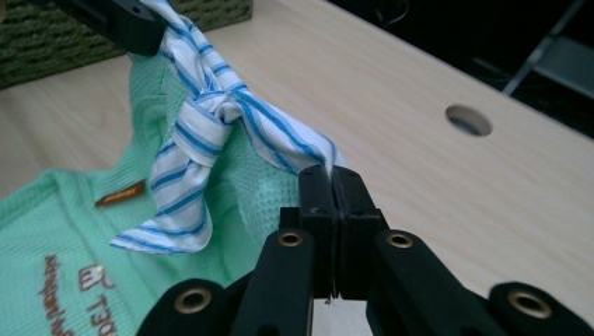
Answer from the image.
> From where this photo was taken, how far away is the spot at x=167, y=80? Tell me briefly.
The scene depth at the spot at x=167, y=80 is 0.138 m.
> Which is closest to the camera between the spot at x=453, y=209 and the spot at x=144, y=49? Answer in a sentence.
Looking at the spot at x=453, y=209 and the spot at x=144, y=49, the camera sits closer to the spot at x=144, y=49.
> Tell which is farther away: the spot at x=303, y=171 or the spot at x=433, y=86. Answer in a sentence.
Between the spot at x=303, y=171 and the spot at x=433, y=86, the one lying at greater depth is the spot at x=433, y=86.
> Which one's nearer, the spot at x=258, y=216 or the spot at x=77, y=245? Answer in a sentence.
Of the spot at x=258, y=216 and the spot at x=77, y=245, the camera is closer to the spot at x=258, y=216.
